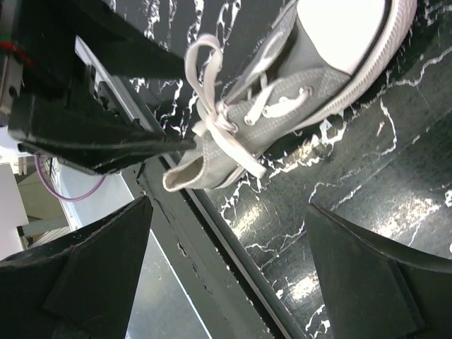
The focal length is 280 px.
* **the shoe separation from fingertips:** 12.4cm
